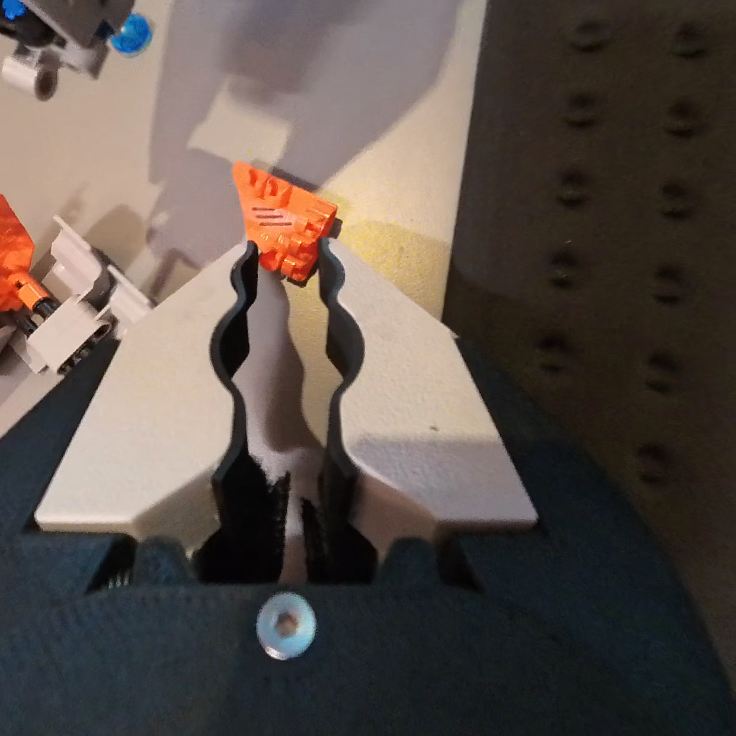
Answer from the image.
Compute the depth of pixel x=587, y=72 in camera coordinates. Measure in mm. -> About 129 mm
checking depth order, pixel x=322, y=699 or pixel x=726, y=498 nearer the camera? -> Pixel x=322, y=699
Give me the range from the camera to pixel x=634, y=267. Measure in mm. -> About 129 mm
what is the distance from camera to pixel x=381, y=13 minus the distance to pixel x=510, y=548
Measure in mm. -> About 82 mm
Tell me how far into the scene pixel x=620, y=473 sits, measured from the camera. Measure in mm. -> About 130 mm
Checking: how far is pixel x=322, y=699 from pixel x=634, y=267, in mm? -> About 120 mm
